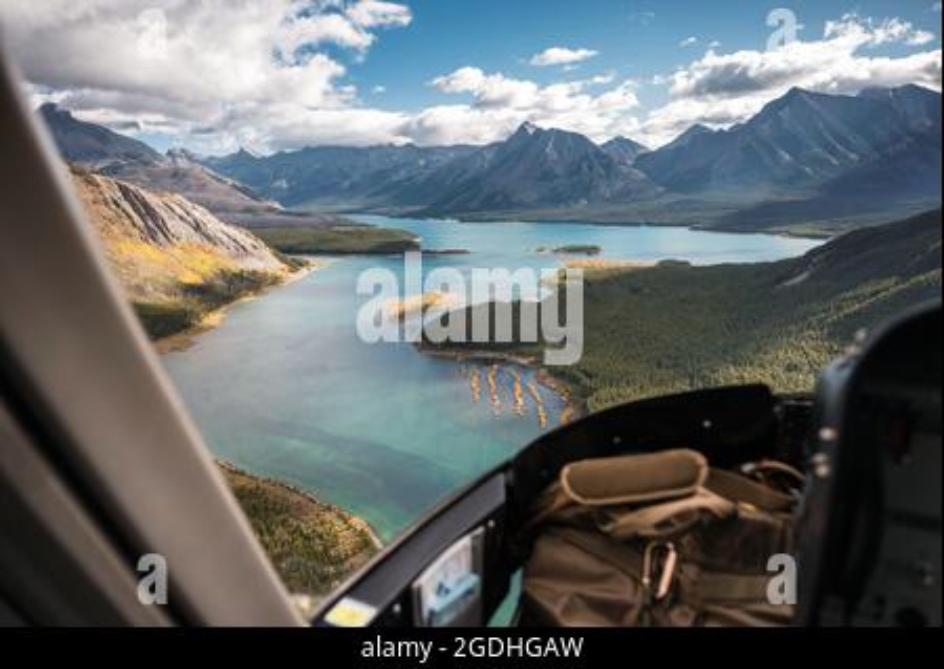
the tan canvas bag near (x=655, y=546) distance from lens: 42 inches
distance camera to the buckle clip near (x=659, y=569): 42 inches
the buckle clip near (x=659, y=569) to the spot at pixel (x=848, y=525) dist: 10 inches
